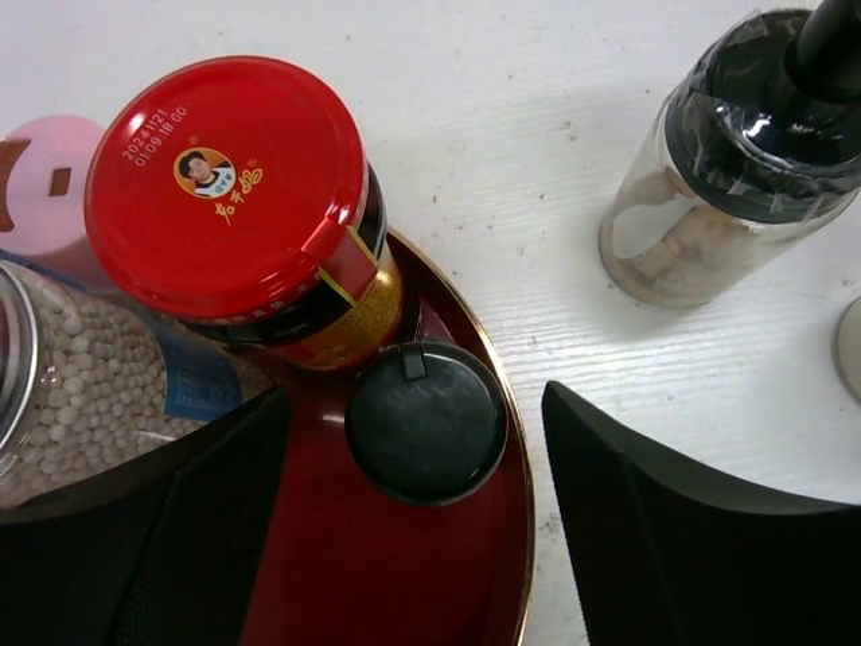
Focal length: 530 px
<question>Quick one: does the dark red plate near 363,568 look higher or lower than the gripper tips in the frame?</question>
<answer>lower</answer>
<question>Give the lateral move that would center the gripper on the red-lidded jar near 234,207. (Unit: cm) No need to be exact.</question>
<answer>left by 4 cm</answer>
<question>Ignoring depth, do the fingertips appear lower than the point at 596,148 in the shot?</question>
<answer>yes</answer>
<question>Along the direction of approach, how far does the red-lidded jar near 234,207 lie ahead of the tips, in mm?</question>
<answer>about 14 mm</answer>
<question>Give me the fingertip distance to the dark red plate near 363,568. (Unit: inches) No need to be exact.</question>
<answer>about 4 in</answer>
